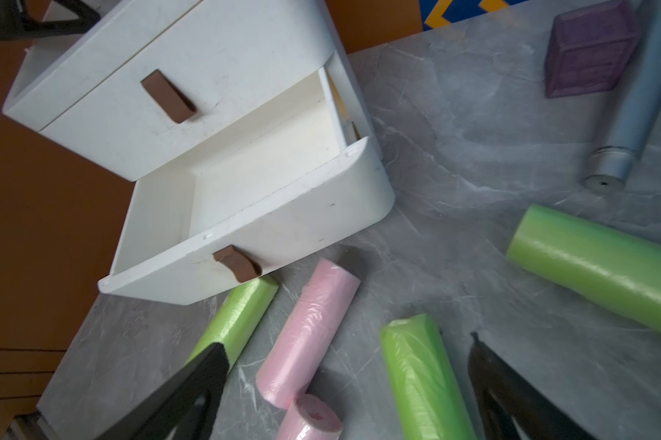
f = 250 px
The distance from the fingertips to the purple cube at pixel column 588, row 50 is 0.33 m.
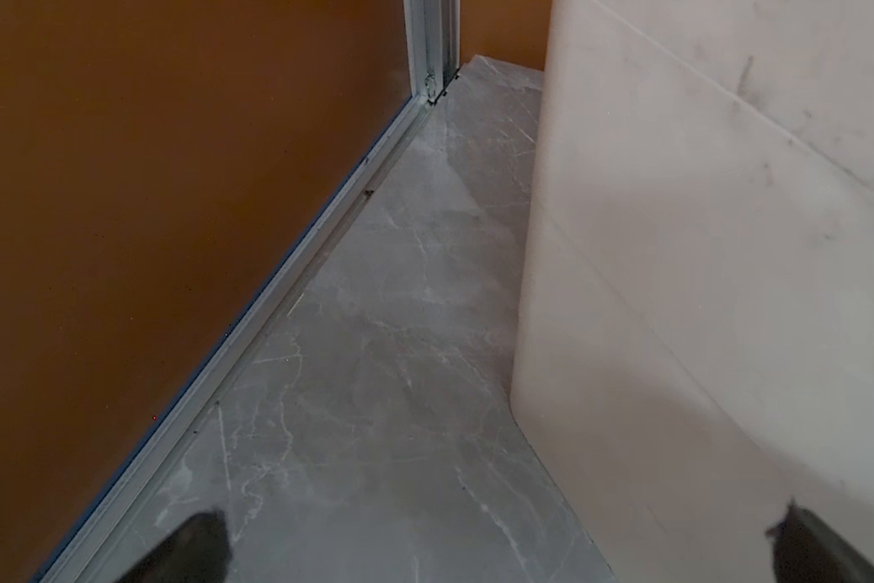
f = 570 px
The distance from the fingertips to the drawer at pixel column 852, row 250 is 0.08 m.
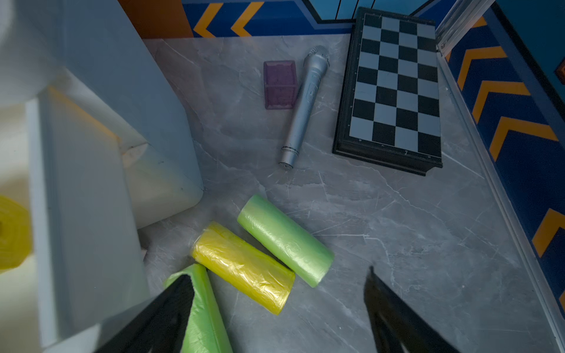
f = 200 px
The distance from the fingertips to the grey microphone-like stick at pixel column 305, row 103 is 0.30 m.
